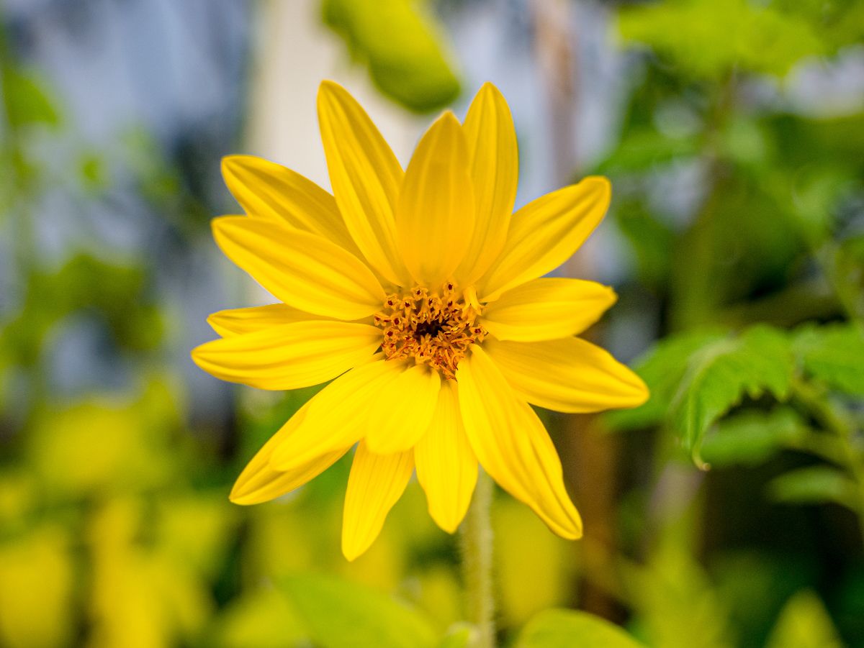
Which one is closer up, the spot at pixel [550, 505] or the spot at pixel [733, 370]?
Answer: the spot at pixel [550, 505]
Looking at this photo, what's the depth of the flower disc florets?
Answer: 175 mm
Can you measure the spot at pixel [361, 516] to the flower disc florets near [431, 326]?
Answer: 37 mm
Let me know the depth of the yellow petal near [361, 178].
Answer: 165 mm
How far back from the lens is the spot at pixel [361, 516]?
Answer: 158 mm
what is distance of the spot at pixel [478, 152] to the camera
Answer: 161 mm
